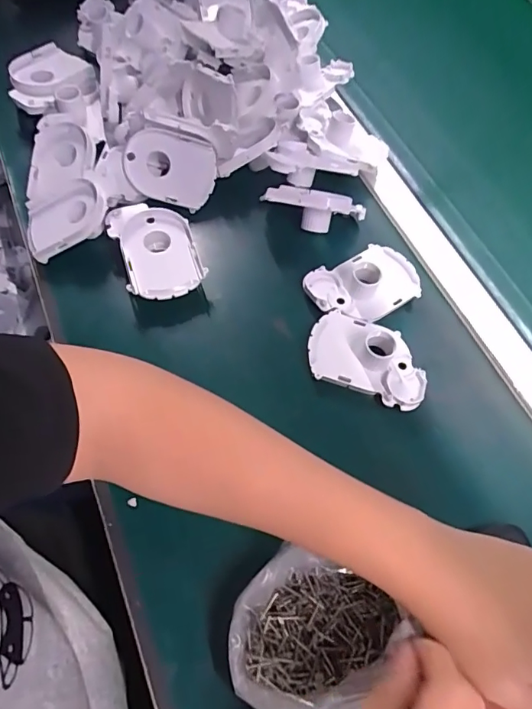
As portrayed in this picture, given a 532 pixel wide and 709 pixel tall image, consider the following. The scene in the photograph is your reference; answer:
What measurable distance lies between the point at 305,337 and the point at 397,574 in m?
0.217

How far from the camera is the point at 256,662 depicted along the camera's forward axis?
11.49 inches

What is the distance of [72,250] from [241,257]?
0.158 m

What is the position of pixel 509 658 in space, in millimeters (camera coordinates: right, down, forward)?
(116, 145, 231)

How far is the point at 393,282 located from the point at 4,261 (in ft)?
1.841

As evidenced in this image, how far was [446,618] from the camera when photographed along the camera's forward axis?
24.1 centimetres

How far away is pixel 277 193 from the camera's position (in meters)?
0.448

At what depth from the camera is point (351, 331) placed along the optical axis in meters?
0.428

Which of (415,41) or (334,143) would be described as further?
(415,41)

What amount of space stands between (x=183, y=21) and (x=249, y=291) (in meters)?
0.313

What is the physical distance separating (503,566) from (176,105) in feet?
1.673

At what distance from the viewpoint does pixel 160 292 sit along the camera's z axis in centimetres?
42.0

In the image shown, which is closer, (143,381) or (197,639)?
(143,381)

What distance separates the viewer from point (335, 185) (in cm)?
49.7

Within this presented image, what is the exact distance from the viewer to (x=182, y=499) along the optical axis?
0.957 feet

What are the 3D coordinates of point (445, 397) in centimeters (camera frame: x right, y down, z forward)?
(15.8, 3.8, 42.6)

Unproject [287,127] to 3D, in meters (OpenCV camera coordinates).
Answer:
(0.022, -0.239, 0.511)

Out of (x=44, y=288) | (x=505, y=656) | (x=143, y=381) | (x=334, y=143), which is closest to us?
(x=505, y=656)

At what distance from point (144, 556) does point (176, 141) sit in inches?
14.30

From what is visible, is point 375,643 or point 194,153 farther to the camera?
point 194,153

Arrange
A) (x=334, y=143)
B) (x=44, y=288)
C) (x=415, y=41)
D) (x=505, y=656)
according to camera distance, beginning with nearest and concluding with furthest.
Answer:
(x=505, y=656)
(x=44, y=288)
(x=334, y=143)
(x=415, y=41)

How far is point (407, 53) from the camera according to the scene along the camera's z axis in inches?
56.97

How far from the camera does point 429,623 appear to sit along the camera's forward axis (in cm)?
24.5
